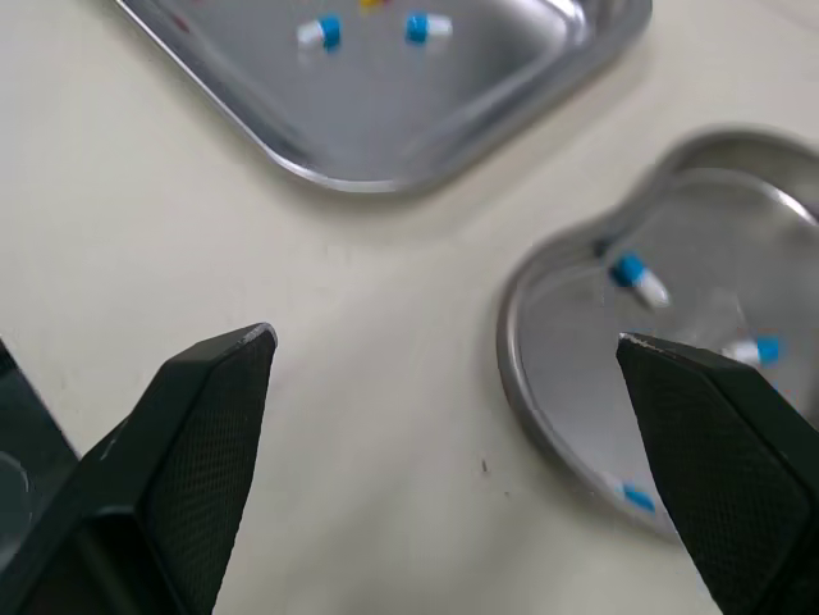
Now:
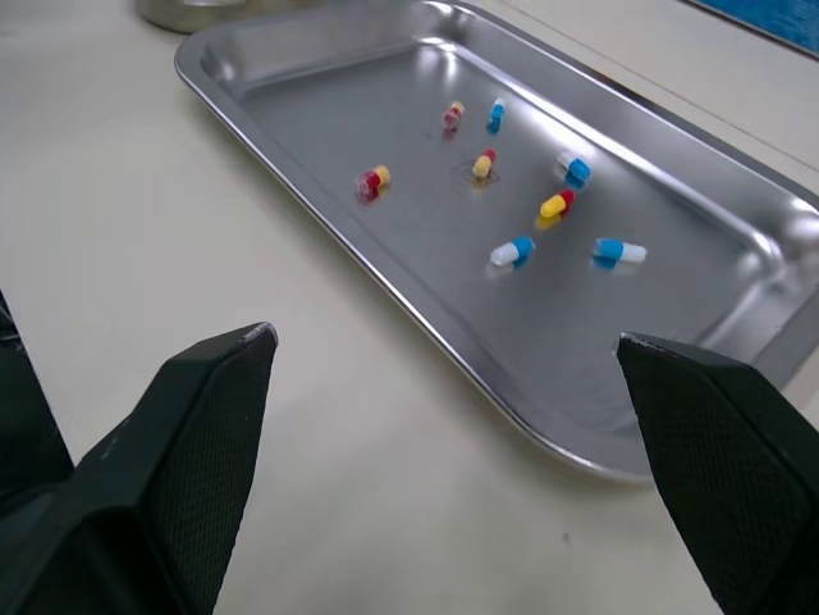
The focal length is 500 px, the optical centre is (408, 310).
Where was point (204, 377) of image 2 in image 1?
on the gripper
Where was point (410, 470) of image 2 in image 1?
[203, 210]
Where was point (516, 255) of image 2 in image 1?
[322, 34]
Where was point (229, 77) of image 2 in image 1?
out of view
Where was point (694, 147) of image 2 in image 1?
out of view
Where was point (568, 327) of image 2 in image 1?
[364, 95]
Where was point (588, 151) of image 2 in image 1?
out of view
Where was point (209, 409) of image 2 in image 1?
on the gripper
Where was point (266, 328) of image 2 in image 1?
on the gripper
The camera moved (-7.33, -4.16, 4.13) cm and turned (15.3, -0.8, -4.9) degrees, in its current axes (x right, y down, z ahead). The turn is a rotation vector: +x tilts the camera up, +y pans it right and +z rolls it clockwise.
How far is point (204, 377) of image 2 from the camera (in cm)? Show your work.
Same point in image 1: it moves with the camera, so can't triangulate
Estimated depth: about 7.1 cm
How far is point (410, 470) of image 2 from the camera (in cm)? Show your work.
Same point in image 1: (203, 210)
Lens distortion: small
Corrected for the turn = (203, 210) rotated by (-15.3, 0.8, 4.9) degrees = (219, 329)
Shift in x = 219 - 410 = -191 px
Pixels from centre = 219 - 408 = -189 px
Depth = (focal length * move right - pixels from centre * move ahead) / shift = (500 * (-7.33) - (-189) * 4.13) / (-191) = (-3665 - (-780.57)) / (-191) = -2884.43 / (-191) = 15.1 cm
